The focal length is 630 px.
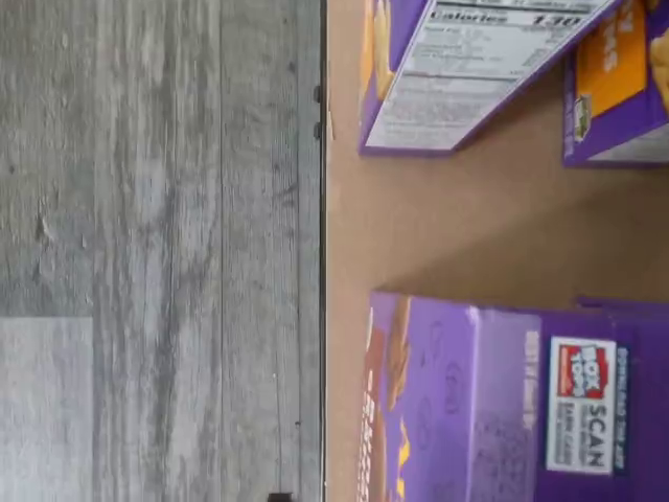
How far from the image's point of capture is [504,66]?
0.186 meters

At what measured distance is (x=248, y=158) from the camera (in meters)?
0.391

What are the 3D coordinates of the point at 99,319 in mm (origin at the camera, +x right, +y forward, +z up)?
(-147, 382, -34)

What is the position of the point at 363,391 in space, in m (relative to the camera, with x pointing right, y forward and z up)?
(0.009, 0.292, -0.060)

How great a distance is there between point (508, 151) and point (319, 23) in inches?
6.03

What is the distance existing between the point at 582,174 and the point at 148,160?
250mm

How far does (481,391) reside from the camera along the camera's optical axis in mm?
121

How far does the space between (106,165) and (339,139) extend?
15.4 centimetres

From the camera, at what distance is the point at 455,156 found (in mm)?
325

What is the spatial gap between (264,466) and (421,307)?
250 mm

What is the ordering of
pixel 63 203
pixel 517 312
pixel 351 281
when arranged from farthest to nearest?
pixel 63 203, pixel 351 281, pixel 517 312

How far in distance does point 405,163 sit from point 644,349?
21.5 cm

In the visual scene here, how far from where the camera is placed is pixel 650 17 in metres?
0.243

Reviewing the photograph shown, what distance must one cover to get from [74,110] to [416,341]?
300 mm

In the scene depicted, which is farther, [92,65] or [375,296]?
[92,65]

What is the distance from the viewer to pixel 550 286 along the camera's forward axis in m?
0.324

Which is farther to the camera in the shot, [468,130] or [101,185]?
[101,185]

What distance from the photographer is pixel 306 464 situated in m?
0.388

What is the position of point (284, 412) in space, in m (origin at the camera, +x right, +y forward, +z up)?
(-0.036, 0.388, -0.092)

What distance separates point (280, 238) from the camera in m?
0.390

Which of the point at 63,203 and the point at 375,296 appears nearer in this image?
the point at 375,296

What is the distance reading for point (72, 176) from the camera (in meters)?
0.383

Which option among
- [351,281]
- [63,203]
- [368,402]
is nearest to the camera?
[368,402]
